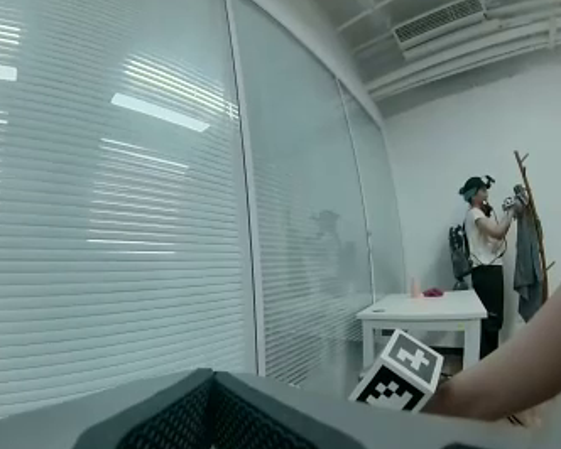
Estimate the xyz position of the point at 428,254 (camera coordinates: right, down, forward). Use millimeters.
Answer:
(1503, 269, 2531)

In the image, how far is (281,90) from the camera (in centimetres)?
115.0

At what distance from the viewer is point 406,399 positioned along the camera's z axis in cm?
22.8

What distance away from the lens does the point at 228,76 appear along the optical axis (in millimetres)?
864

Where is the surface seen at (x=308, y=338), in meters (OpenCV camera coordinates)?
(0.123, 0.440, 0.956)

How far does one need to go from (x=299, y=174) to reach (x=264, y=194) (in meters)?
0.287

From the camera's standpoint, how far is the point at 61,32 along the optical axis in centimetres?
39.5

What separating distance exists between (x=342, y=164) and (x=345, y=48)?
6.289 feet

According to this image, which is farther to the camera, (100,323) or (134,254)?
(134,254)

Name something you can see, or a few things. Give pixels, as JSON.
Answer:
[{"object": "person", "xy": [489, 245]}]

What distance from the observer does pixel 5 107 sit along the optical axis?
0.293 m

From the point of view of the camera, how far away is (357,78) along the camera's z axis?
2557mm

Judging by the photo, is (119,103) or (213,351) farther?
(213,351)

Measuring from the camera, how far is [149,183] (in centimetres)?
54.1

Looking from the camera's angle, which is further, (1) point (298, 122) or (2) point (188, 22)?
(1) point (298, 122)

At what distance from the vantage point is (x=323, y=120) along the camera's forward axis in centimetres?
146.8

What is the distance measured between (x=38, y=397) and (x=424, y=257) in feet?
9.724

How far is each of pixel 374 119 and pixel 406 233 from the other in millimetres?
1210
